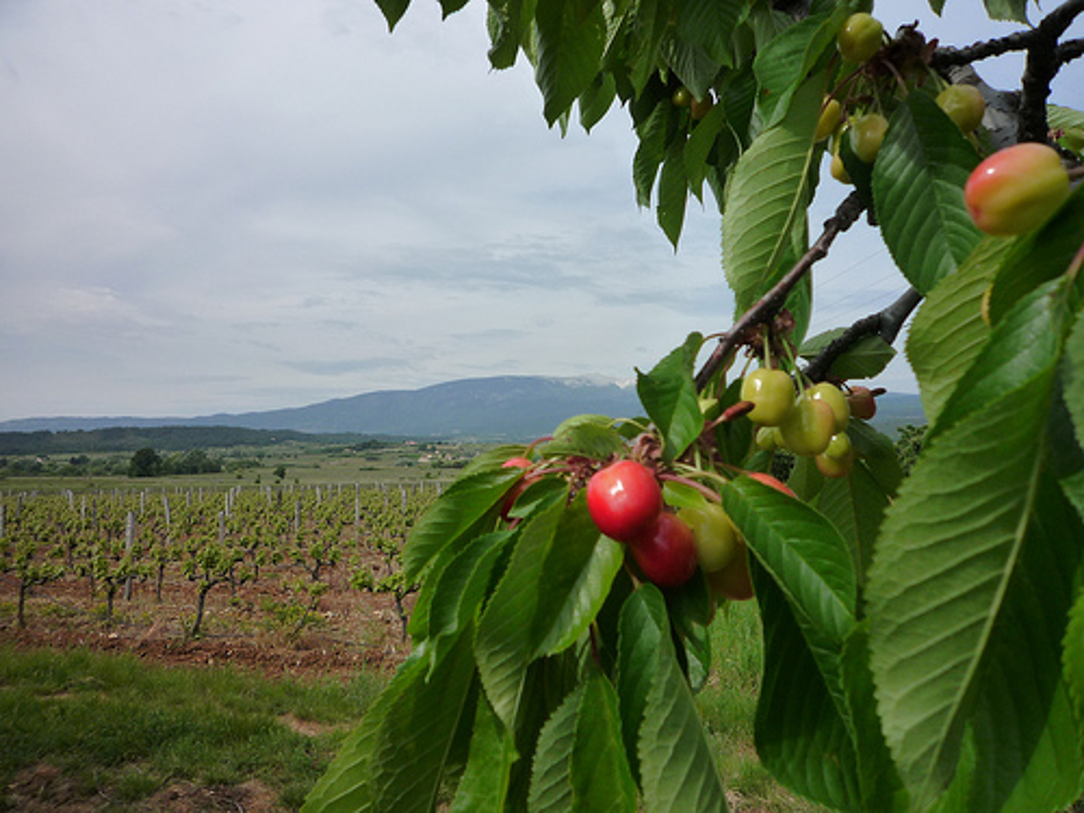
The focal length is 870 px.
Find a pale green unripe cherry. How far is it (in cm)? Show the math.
Pixel: (1015, 189)
Edge pixels: (970, 213), (1061, 163)
Span in pixels = sqrt((1061 - 970)^2 + (213 - 163)^2) = 104 px
Real span ≈ 1.9 cm
Depth = focal length * real span / span in pixels = 870 * 1.9 / 104 = 15.9 cm
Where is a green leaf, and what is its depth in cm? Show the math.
Pixel: (770, 198)
Edge pixels: (736, 311), (811, 79)
Span in pixels = sqrt((811 - 736)^2 + (311 - 79)^2) = 244 px
Real span ≈ 7.7 cm
Depth = focal length * real span / span in pixels = 870 * 7.7 / 244 = 27.5 cm
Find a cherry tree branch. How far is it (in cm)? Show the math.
Pixel: (781, 287)
Edge pixels: (697, 386), (861, 200)
Span in pixels = sqrt((861 - 697)^2 + (386 - 200)^2) = 248 px
Real span ≈ 7.8 cm
Depth = focal length * real span / span in pixels = 870 * 7.8 / 248 = 27.4 cm
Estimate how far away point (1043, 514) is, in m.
0.15
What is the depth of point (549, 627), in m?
0.21
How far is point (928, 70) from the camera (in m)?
0.28
